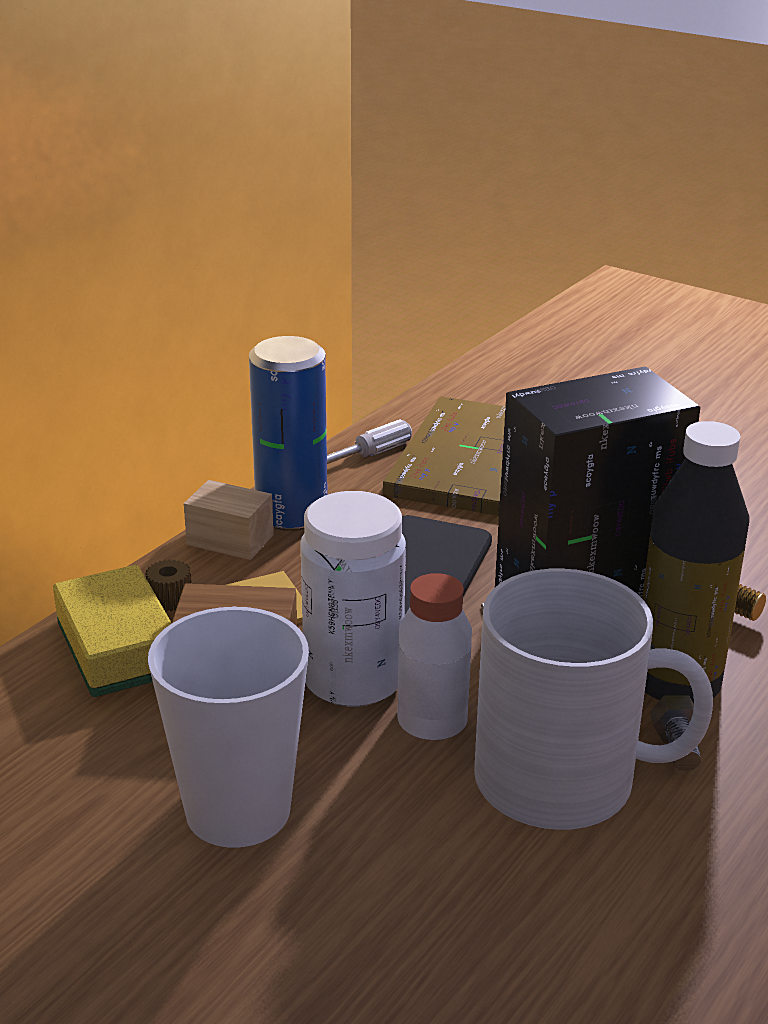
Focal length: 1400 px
(1) Give your best guess for how wide the jar is. Use millimeters.
Solution: about 60 mm
(2) What is the length of the jar at its widest or tallest, whichever is longer, in millimeters?
Solution: about 129 mm
(3) What's the sponge near (110, 627)'s width, in millimeters?
Solution: about 66 mm
(4) What does the can measure across, in millimeters?
Solution: about 52 mm
(5) If you measured the can with a tape, what would you get along its longest side, in millimeters?
Solution: about 140 mm
(6) 40 mm wide hole, the block near (229, 519) pass or not
(Y/N)
Solution: N
(7) Distance, the jar near (352, 596) to the can near (289, 425), in millimeters?
Solution: about 209 mm
